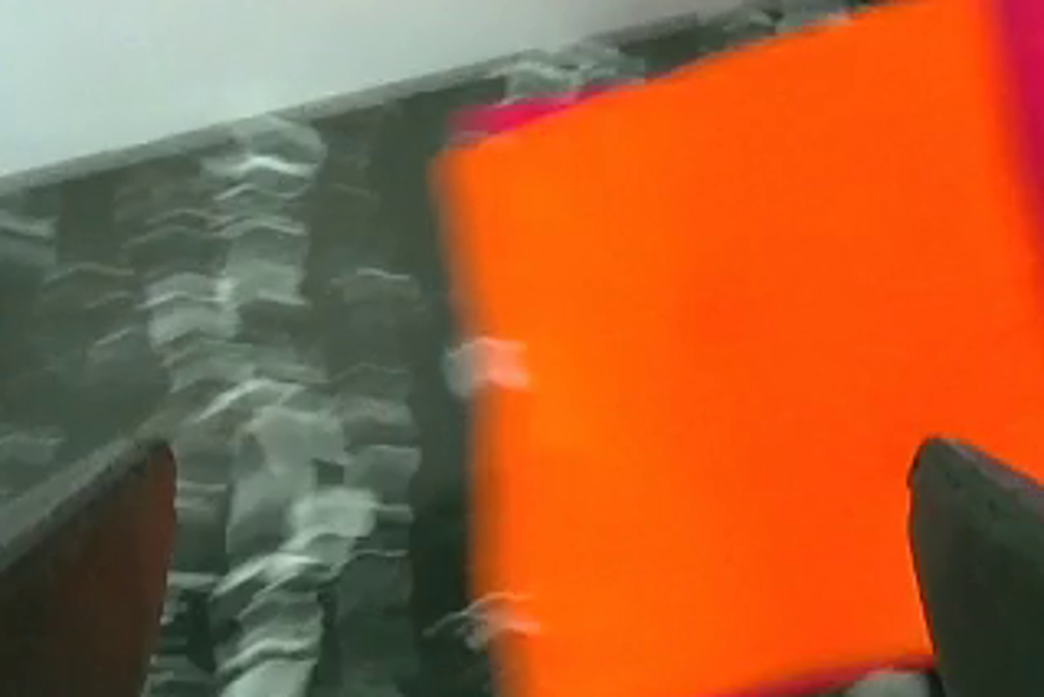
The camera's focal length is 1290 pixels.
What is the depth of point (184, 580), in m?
0.526
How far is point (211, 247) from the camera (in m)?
0.570
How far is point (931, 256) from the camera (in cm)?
43.5
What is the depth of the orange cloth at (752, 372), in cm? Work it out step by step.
Physical size ≈ 21.9 cm
Opposite edges: (663, 79), (844, 673)
Size in pixels = √((844 − 663)² + (673 − 79)²) = 621 px
Distance from the camera = focal length × physical size / size in pixels = 1290 × 21.9 / 621 = 45.5 cm
